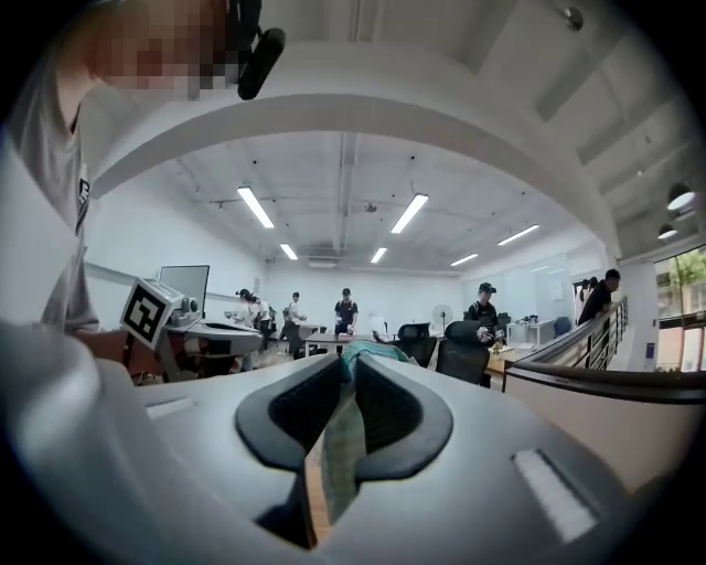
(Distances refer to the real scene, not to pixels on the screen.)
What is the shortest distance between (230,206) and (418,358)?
449.1 cm

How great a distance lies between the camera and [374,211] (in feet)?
8.70

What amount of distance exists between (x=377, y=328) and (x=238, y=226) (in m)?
4.77

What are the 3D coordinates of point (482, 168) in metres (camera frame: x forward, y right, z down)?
(2.337, 2.465, -2.049)

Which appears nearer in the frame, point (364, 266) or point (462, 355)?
point (462, 355)

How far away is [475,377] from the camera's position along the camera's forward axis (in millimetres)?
841

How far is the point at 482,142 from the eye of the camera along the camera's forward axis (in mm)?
668

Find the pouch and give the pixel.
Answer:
(344, 439)

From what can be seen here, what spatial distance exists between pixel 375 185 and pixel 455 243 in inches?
155.75

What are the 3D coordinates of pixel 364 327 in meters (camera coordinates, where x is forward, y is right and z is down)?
(5.603, 0.428, 1.748)

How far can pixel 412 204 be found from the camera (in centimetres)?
240.2

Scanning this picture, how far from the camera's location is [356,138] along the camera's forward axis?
1881 millimetres

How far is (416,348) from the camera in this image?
144.0 cm

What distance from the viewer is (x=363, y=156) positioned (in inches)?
94.71

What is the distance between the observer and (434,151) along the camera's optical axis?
87.41 inches

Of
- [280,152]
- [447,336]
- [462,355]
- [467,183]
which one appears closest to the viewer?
[462,355]

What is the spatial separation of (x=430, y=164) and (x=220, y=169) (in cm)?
374.4

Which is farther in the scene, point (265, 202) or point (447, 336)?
point (265, 202)
